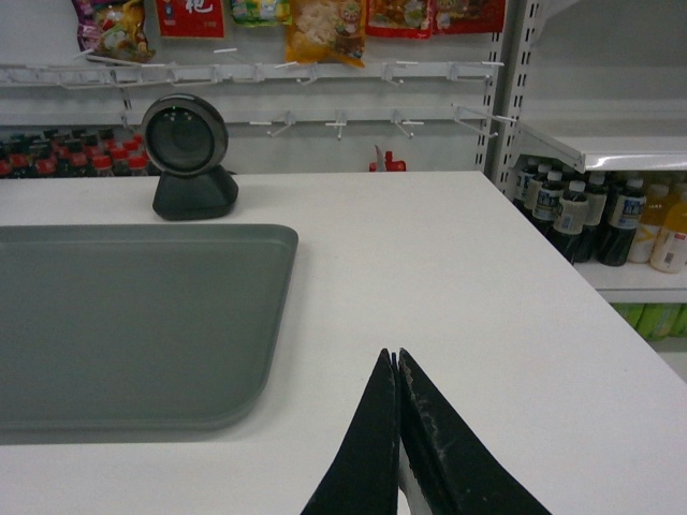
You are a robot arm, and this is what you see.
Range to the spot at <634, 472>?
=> Around 229 mm.
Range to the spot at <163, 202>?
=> Around 513 mm.
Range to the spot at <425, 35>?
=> Around 990 mm.
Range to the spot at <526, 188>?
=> Around 1111 mm.
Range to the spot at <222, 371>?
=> Around 294 mm.
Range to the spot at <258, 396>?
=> Around 262 mm.
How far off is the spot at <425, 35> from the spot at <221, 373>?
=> Approximately 959 mm.
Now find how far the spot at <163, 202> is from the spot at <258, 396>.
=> The distance is about 340 mm.
